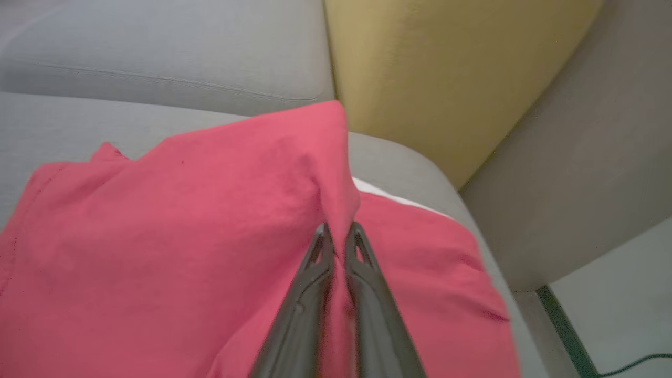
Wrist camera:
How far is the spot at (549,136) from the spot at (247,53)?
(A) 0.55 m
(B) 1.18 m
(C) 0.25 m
A
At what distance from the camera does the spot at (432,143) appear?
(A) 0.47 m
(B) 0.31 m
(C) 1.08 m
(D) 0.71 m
A
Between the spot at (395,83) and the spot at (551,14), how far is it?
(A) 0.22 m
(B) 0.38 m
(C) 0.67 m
A
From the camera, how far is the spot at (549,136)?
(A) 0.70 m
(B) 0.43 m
B
